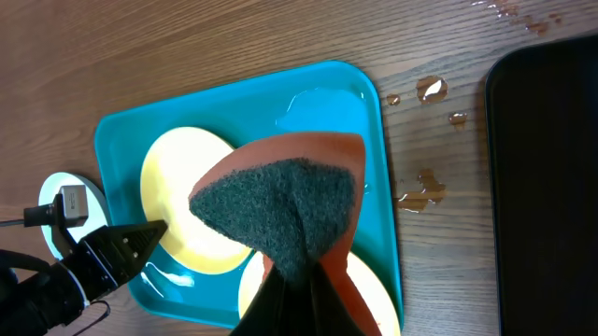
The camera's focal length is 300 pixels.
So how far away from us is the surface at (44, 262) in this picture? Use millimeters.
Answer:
Approx. 321 mm
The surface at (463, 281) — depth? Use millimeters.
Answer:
Approx. 283 mm
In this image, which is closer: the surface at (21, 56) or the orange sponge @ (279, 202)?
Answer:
The orange sponge @ (279, 202)
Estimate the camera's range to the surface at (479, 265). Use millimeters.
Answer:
Approx. 275 mm
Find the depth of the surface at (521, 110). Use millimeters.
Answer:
Approx. 238 mm
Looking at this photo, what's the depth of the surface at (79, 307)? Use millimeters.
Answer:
Approx. 311 mm
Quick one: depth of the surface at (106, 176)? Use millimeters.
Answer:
Approx. 450 mm
